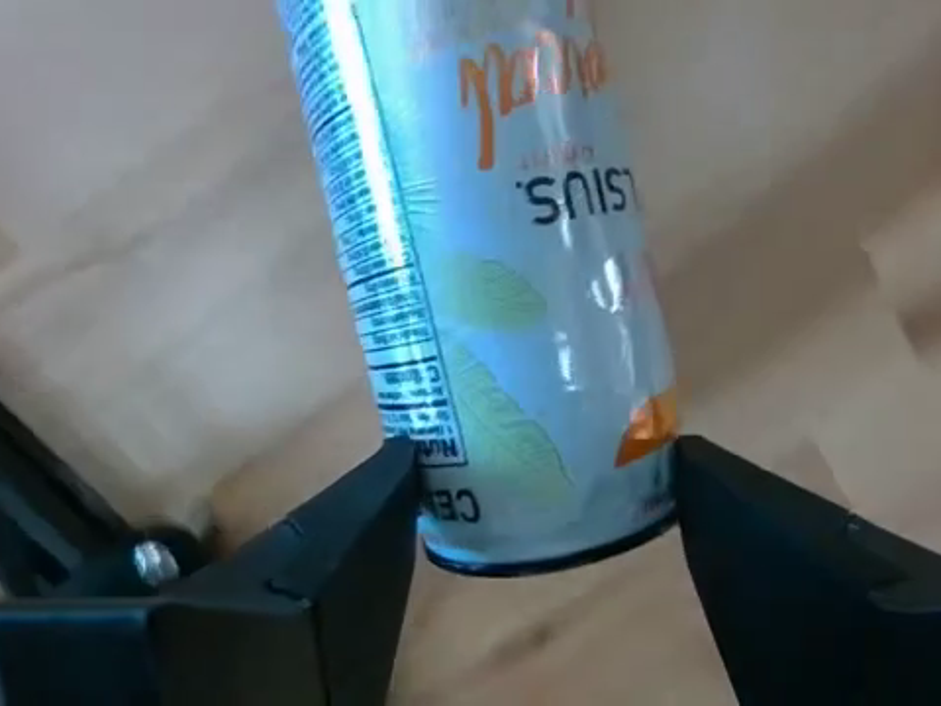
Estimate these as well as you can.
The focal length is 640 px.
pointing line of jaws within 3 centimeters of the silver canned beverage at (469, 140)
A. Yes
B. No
B.
